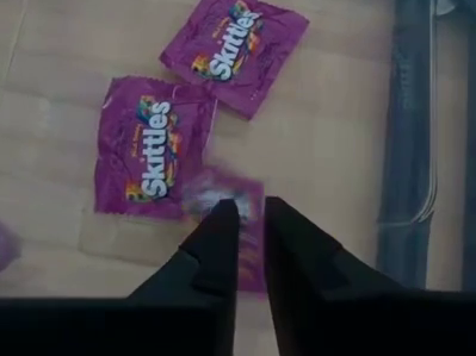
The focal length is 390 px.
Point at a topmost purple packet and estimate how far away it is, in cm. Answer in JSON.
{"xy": [228, 51], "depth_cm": 25.0}
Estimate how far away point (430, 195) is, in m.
0.245
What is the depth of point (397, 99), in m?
0.261
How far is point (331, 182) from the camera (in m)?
0.247
